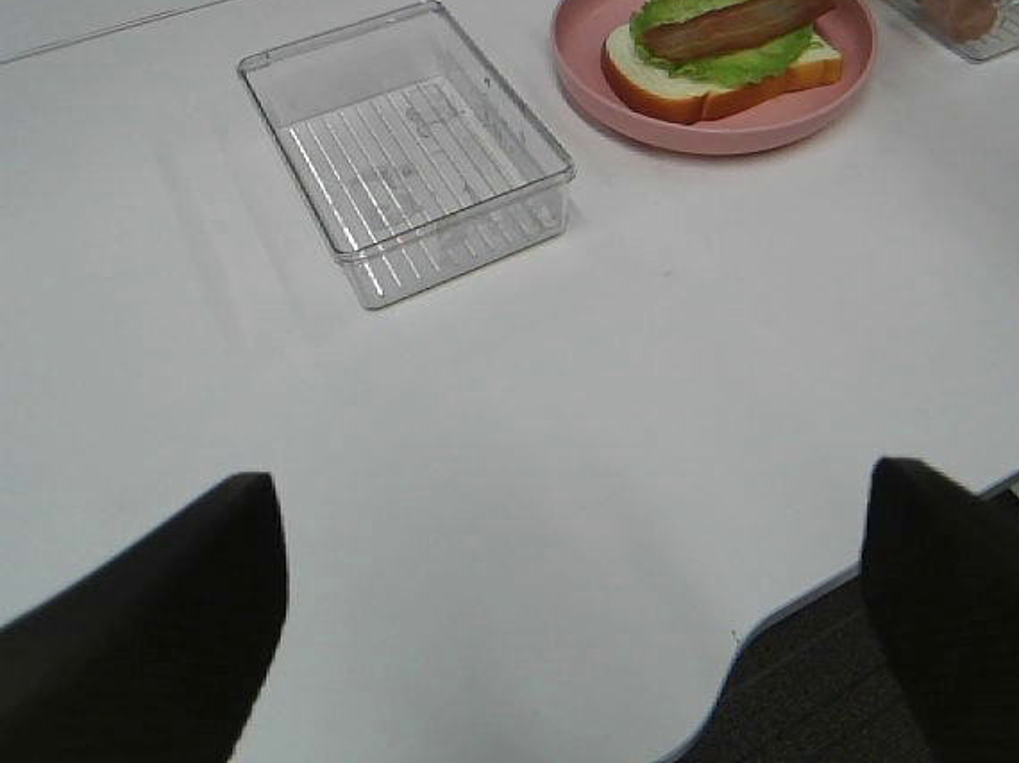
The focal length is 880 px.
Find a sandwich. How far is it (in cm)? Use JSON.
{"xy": [717, 47], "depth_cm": 55.3}
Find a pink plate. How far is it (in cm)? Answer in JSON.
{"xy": [601, 2], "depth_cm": 62.6}
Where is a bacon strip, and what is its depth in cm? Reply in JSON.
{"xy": [769, 16], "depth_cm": 56.2}
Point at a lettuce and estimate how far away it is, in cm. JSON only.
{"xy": [682, 2], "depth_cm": 59.8}
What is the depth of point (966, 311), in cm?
45.5
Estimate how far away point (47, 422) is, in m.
0.425
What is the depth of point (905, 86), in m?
0.579
